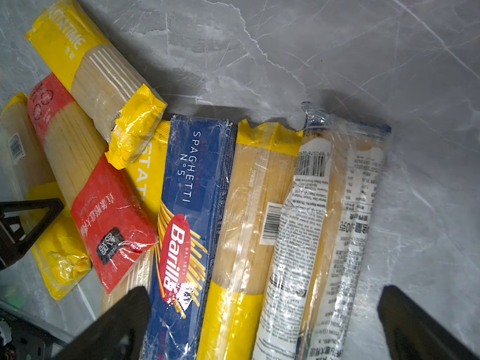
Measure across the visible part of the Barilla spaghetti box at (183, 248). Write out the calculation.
Actual size ≈ 6.6 cm
Endpoints: (154, 245), (215, 253)
Size in pixels = √((215 - 154)² + (253 - 245)²) = 62 px
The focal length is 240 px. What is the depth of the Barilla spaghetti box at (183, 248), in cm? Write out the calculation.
Depth = focal length × actual size / size in pixels = 240 × 6.6 / 62 = 25.5 cm
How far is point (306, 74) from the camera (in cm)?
24.3
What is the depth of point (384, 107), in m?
0.22
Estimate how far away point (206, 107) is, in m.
0.28
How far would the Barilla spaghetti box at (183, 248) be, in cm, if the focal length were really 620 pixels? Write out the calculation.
Depth = focal length × actual size / size in pixels = 620 × 6.6 / 62 = 66.0 cm
